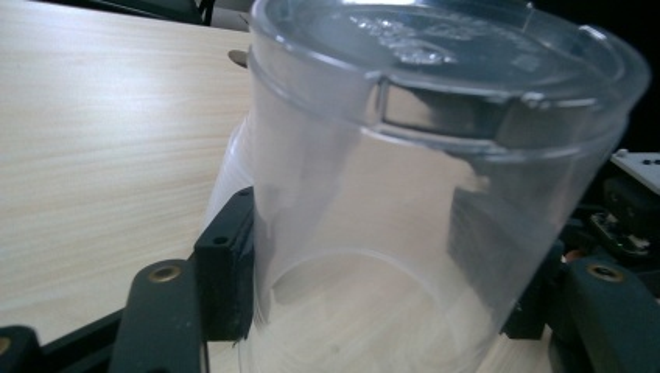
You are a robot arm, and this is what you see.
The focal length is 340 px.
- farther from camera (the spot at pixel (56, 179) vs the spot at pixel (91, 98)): spot at pixel (91, 98)
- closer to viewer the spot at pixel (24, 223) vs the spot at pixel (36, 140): spot at pixel (24, 223)
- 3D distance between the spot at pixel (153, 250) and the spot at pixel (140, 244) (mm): 9
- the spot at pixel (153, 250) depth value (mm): 220
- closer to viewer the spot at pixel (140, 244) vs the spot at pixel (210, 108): spot at pixel (140, 244)
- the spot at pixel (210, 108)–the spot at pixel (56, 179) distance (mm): 161
